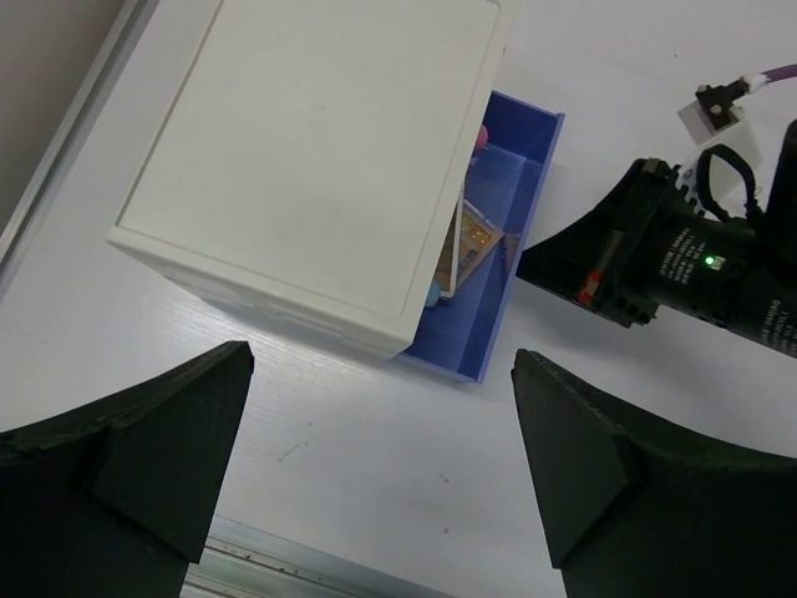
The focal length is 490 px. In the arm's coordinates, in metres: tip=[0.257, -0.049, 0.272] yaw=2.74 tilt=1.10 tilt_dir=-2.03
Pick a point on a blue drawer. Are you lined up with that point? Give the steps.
Blue drawer: at (455, 339)
Where the gripper would land if lowered vertically: (353, 390)
Error right in the image ≈ 0.085 m
Error up in the image ≈ 0.044 m
Image right, in the arm's axes = (cos(yaw), sin(yaw)) = (cos(2.74), sin(2.74)) = (-0.920, 0.391)
Image up, in the arm's axes = (-sin(yaw), cos(yaw)) = (-0.391, -0.920)
Move = error right × image right + error up × image up = 0.085 × (-0.920, 0.391) + 0.044 × (-0.391, -0.920) = (-0.095, -0.007) m
Target = tip + move = (0.257, -0.049) + (-0.095, -0.007) = (0.162, -0.056) m
Length of the move = √((-0.095)² + (-0.007)²) = 0.095 m
Lined up (within 0.02 m)? 0.095 ≥ 0.02, so no
